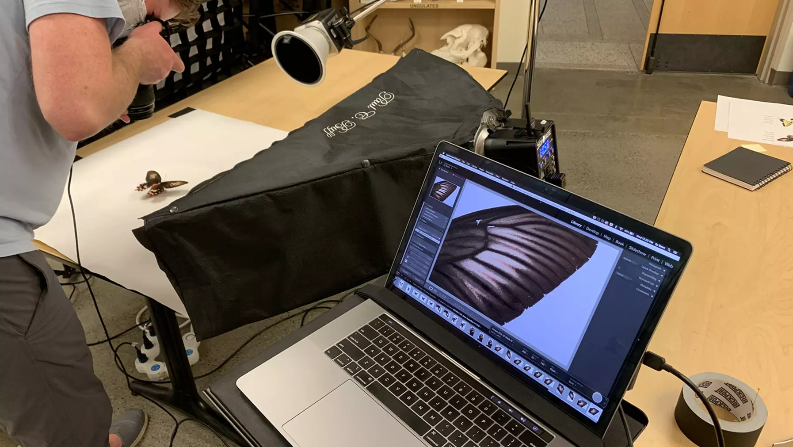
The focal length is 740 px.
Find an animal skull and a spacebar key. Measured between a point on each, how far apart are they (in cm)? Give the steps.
Animal skull: at (465, 45), depth: about 278.6 cm
Spacebar key: at (399, 408), depth: about 84.0 cm
Gap in the image plane: about 91.4 cm
Depth gap = 278.6 - 84.0 = 194.6 cm
Distance = sqrt(gap in the image plane^2 + depth gap^2) = sqrt(91.4^2 + 194.6^2) = 215.0 cm
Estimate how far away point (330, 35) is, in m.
1.119
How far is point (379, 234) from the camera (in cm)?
115.9
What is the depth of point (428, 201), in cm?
91.6
